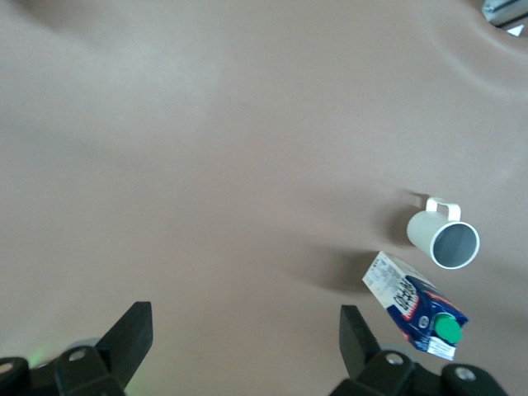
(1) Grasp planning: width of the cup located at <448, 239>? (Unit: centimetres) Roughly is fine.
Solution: 8 centimeters.
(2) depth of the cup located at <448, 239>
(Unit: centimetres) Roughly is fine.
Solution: 60 centimeters.
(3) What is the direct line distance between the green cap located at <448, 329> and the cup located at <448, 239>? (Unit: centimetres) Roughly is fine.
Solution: 22 centimeters.
